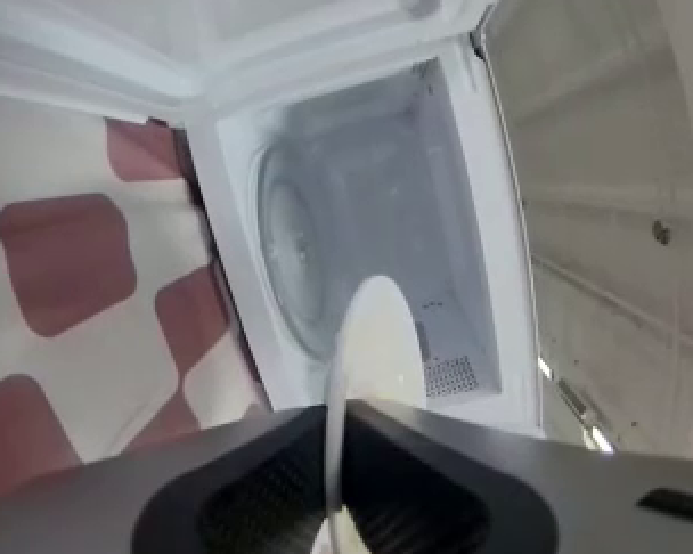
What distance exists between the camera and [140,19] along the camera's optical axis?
0.359ft

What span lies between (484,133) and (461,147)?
0.019 m

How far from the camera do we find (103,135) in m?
0.173

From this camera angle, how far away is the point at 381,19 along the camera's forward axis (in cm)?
16.0

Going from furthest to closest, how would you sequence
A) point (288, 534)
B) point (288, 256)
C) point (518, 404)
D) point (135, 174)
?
1. point (288, 256)
2. point (518, 404)
3. point (135, 174)
4. point (288, 534)

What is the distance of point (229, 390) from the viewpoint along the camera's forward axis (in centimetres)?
28.2

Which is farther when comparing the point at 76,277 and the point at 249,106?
the point at 249,106

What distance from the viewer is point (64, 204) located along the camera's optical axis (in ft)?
0.483

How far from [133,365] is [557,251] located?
441.0 cm

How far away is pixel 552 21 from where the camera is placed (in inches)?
95.23

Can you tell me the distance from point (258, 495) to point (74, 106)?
203mm

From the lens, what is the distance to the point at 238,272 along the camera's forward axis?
0.880 feet

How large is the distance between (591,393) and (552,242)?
1.819 m

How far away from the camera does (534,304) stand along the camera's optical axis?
255 millimetres

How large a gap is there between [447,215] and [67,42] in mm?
433

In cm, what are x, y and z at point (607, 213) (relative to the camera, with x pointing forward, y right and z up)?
(270.7, 238.5, 51.9)

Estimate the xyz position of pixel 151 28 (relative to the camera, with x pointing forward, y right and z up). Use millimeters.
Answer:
(119, -89, 113)

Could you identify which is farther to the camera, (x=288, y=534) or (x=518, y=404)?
(x=518, y=404)

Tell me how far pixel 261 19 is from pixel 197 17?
0.109 feet

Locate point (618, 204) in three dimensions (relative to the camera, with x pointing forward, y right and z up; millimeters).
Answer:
(2523, 2367, 565)

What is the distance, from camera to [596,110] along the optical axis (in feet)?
7.893

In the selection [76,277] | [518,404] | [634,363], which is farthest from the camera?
[634,363]
